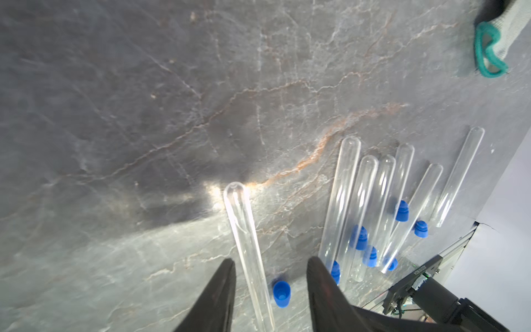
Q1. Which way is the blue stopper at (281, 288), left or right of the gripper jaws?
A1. Right

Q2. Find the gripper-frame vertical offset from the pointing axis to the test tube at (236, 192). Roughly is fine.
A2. Up: 0.02 meters

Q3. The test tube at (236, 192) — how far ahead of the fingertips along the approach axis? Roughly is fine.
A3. 0.03 meters

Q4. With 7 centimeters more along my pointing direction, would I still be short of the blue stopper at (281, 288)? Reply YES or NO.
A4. NO

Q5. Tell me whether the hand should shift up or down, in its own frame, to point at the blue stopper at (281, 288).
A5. Down

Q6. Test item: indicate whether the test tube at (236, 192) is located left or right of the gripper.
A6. Left

